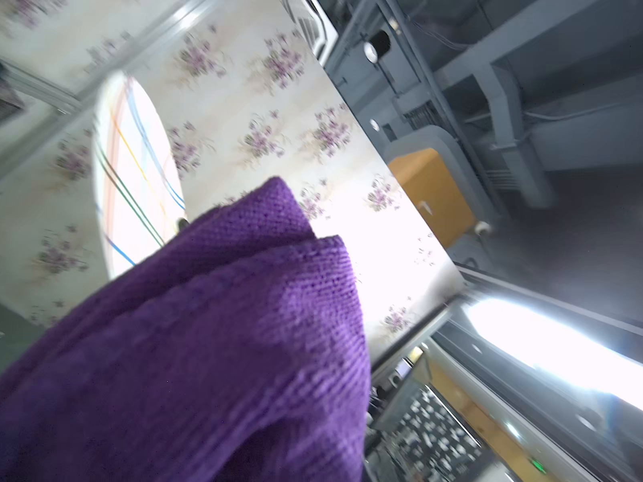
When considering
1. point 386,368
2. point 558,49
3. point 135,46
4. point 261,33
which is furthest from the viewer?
point 558,49

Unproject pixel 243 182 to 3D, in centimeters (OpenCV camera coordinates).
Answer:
(-21.8, -15.1, 73.8)

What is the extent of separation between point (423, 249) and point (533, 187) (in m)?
2.019

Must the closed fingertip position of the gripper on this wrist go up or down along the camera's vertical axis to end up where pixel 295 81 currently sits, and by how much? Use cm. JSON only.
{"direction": "up", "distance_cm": 45.7}

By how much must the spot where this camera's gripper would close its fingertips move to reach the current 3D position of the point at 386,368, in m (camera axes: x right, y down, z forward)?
(0.208, 0.330, 0.779)

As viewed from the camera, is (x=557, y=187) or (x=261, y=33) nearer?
(x=261, y=33)

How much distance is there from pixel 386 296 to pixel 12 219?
1012mm

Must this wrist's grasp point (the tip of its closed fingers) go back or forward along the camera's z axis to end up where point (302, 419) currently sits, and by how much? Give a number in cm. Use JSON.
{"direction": "back", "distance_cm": 3.4}

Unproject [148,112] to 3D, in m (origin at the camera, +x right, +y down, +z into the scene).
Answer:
(-0.144, -0.100, 0.217)

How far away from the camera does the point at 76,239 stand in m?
0.661

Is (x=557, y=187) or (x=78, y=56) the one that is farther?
(x=557, y=187)

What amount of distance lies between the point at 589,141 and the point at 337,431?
8.422 feet

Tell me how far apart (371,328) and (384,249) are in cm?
24.4

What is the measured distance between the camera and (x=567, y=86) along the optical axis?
211.5cm

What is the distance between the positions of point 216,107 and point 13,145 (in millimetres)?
457

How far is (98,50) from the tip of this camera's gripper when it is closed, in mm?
796

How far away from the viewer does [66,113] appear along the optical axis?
593mm

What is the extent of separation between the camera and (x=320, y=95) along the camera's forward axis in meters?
0.753

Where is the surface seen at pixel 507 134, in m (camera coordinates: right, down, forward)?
(1.446, -0.777, 2.173)

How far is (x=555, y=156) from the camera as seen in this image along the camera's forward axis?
208.1 centimetres

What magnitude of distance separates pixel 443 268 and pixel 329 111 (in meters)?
0.588

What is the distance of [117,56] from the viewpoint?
1.967ft

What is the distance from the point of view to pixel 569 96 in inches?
81.79

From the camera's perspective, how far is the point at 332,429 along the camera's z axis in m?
0.064

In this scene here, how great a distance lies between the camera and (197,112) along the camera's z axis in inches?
27.03

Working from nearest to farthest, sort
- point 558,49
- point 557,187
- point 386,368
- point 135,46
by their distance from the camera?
point 135,46, point 386,368, point 558,49, point 557,187

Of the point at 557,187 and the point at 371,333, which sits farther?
the point at 557,187
